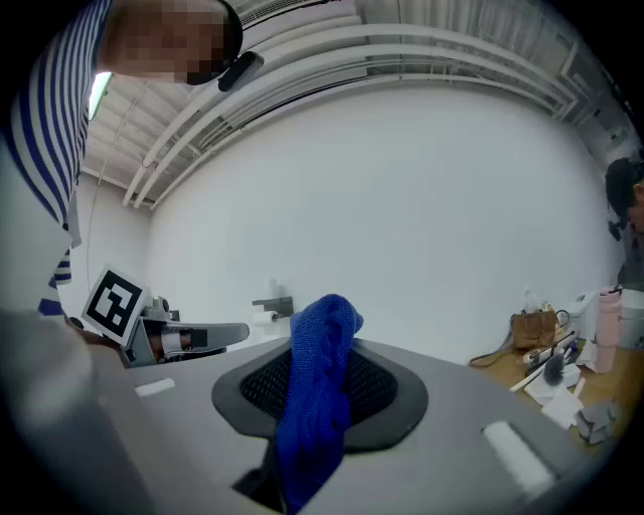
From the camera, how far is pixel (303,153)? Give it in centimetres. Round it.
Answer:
86 centimetres
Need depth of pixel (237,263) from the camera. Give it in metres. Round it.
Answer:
0.86 metres
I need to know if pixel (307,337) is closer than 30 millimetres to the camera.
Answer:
No
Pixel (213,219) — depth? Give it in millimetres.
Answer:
1005 millimetres
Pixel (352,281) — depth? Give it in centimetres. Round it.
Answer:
66 centimetres
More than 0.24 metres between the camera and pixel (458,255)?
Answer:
Yes
